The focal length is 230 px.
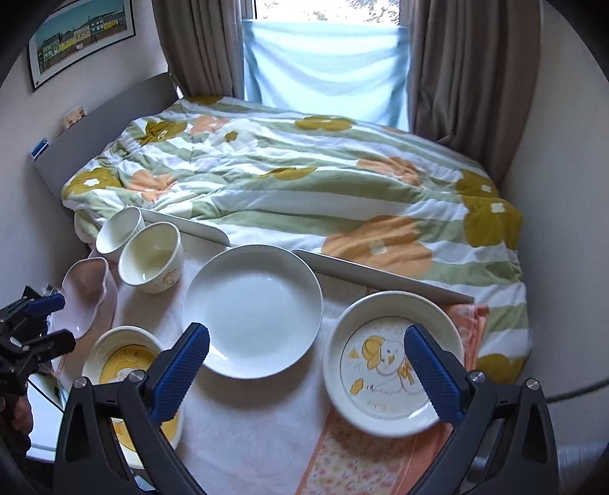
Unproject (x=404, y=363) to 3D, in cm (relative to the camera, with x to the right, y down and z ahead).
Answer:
(12.0, 12.5, 24.3)

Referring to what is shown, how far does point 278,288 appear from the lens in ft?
1.014

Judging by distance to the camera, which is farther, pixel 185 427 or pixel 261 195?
pixel 261 195

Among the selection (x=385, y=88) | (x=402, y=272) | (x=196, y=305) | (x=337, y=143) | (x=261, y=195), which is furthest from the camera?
(x=385, y=88)

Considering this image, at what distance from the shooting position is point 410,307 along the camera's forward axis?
269 millimetres

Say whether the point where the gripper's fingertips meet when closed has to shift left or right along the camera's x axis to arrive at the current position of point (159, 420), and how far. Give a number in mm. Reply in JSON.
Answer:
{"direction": "left", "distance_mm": 50}

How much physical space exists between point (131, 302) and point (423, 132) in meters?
1.360

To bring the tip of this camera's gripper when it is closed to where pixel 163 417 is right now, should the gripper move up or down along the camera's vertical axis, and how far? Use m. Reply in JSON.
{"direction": "down", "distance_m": 0.019}

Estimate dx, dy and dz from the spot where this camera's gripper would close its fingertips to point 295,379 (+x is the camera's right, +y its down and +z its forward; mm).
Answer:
(-11, 101, 115)

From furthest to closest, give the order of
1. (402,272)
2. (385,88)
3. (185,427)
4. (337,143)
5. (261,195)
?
(385,88) → (337,143) → (261,195) → (402,272) → (185,427)

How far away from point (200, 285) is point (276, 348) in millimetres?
132

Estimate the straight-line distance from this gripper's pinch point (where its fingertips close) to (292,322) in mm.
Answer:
161

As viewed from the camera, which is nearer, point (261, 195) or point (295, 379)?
point (295, 379)

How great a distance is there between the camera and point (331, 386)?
0.218m

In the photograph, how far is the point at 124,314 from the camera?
0.284 metres

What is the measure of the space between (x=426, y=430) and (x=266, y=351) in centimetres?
22.1

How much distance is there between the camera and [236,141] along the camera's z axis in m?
0.885

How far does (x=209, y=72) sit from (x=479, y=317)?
67.49 inches

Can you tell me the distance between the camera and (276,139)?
34.53 inches

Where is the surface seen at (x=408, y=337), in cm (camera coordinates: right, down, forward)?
(5.2, 3.9, 10.4)

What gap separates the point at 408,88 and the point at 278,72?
2.540ft

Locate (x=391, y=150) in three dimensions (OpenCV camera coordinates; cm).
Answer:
(33.6, -41.9, 78.7)

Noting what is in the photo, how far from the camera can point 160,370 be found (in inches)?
2.67

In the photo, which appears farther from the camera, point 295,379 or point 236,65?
point 236,65

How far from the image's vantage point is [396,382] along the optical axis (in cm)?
23.2

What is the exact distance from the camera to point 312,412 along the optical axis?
221 millimetres

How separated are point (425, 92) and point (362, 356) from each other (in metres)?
1.237
